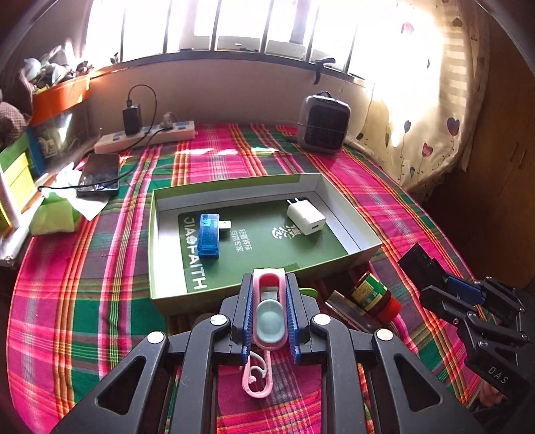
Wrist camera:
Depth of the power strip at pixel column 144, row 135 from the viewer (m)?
It's about 0.371 meters away.
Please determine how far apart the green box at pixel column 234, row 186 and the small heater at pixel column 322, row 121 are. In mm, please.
roughly 281 millimeters
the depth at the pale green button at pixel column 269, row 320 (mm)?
94 millimeters from the camera.
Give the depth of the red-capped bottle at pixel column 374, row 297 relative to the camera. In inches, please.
Roughly 6.7 inches.
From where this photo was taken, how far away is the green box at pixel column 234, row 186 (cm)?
Close to 26.2 centimeters.
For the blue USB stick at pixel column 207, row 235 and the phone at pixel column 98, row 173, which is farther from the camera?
Farther: the phone
